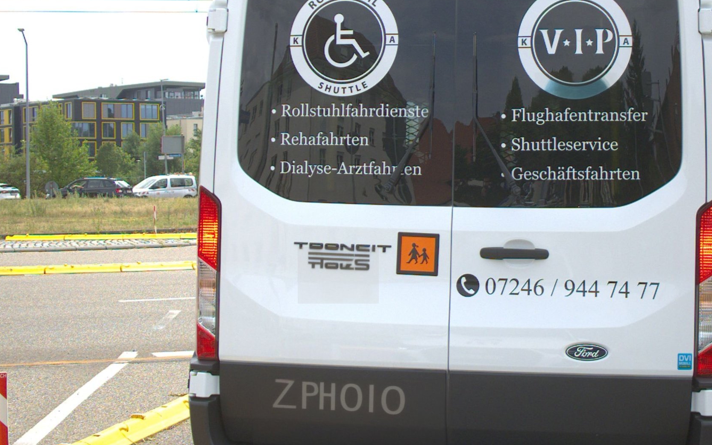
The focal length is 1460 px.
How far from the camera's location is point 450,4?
506 cm

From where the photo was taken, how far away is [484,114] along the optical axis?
5.04 meters

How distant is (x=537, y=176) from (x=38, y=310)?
35.4 feet

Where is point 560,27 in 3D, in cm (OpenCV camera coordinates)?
(72, -68, 513)

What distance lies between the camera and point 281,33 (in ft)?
17.3

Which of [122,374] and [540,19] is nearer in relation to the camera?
[540,19]

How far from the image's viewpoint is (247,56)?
17.5 feet

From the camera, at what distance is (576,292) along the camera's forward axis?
16.4 feet

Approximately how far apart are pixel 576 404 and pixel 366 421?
742 millimetres

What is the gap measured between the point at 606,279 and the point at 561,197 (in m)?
0.32

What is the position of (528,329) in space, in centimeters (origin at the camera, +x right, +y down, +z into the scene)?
(59, 37, 503)

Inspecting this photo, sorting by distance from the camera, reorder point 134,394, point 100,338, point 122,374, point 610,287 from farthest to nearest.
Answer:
point 100,338, point 122,374, point 134,394, point 610,287

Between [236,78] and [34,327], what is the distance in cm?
889

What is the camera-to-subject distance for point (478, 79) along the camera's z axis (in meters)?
5.03

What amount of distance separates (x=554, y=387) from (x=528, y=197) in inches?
25.6

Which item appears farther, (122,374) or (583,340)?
(122,374)

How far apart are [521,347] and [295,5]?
4.83 ft

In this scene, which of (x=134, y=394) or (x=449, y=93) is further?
(x=134, y=394)

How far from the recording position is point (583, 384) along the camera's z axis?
5031mm

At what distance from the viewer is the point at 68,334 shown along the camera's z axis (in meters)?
13.2

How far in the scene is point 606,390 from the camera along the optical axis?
5.00 meters

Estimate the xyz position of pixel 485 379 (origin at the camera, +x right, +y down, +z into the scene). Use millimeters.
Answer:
(444, 533, 5020)

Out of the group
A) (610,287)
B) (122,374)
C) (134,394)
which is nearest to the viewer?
(610,287)
